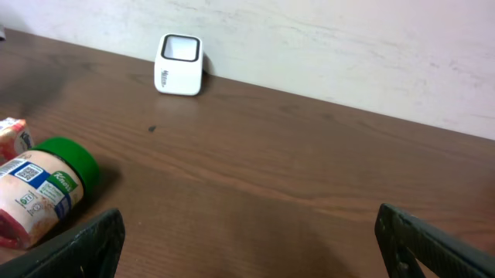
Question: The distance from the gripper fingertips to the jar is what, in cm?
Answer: 20.2 cm

